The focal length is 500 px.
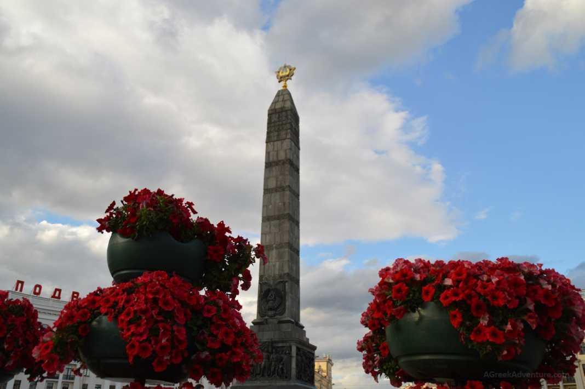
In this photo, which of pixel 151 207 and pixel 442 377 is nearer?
pixel 442 377

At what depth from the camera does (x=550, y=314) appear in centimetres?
373

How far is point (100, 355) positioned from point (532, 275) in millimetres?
3367

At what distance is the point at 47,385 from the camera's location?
56281 mm

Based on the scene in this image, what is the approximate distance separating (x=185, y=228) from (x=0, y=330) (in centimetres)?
261

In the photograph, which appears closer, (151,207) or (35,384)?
(151,207)

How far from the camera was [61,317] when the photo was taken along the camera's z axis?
13.1 feet

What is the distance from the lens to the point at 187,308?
4.04 metres

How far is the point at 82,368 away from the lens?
430cm

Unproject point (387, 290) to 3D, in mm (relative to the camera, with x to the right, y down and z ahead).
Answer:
(776, 785, 4098)

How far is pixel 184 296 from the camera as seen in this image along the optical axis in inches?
159

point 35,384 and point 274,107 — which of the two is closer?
point 274,107

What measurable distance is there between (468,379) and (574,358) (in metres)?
1.21

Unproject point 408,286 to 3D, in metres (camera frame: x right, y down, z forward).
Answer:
(0.89, 0.71, 3.87)

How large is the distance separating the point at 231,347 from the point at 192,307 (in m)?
0.49

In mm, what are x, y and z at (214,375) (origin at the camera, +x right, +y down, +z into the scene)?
(-641, 1487, 4121)

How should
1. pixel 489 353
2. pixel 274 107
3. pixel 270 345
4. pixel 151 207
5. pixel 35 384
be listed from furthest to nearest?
pixel 35 384 > pixel 274 107 > pixel 270 345 > pixel 151 207 > pixel 489 353

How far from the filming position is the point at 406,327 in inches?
146

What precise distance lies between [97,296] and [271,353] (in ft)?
45.6

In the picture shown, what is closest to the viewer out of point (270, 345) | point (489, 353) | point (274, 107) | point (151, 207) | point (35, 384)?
point (489, 353)

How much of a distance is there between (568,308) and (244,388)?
573 inches

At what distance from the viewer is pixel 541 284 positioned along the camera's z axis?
3779 mm

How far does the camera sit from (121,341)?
379 centimetres
